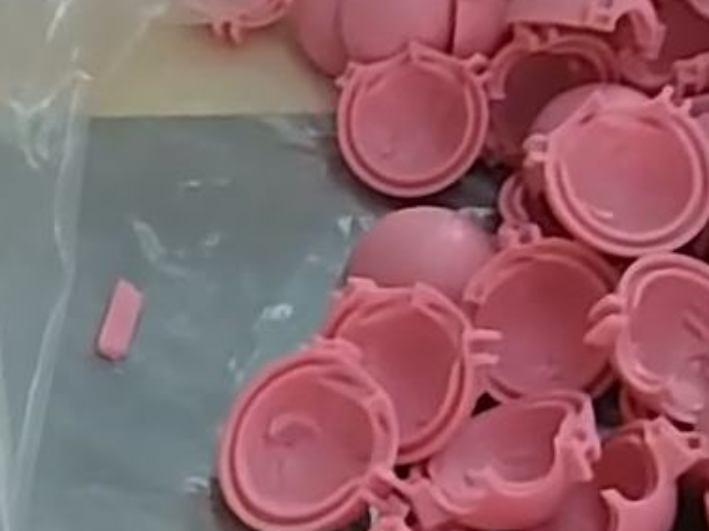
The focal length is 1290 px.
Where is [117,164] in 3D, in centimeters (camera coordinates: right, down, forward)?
(-4.6, -2.0, 25.0)

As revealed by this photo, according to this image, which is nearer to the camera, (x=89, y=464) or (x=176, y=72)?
(x=89, y=464)

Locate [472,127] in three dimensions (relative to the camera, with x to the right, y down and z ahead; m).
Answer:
(0.023, -0.027, 0.249)

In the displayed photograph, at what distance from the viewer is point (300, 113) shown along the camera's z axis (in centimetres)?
27.1

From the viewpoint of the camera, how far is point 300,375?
0.207m

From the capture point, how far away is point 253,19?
27.6 cm

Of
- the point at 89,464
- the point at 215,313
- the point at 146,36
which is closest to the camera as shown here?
the point at 89,464

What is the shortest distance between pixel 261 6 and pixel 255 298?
0.070m

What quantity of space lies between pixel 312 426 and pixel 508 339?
0.132ft

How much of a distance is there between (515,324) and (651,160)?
0.124 feet

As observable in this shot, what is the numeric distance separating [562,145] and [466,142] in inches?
1.07

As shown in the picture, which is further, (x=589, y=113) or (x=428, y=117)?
(x=428, y=117)

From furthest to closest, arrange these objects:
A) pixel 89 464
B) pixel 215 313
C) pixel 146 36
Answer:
pixel 146 36
pixel 215 313
pixel 89 464

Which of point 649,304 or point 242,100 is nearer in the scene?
point 649,304

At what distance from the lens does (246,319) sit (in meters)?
0.235

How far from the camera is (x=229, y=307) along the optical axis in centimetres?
23.6

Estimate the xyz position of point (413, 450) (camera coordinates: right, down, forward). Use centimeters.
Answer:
(1.0, 3.0, 20.8)

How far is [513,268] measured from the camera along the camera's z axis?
0.225 meters

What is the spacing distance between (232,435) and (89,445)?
0.081 feet

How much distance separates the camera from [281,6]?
0.907 feet

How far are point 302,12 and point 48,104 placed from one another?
2.91 inches

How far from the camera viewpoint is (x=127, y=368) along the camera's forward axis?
8.78 inches

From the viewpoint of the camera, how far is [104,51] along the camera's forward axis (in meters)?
0.253
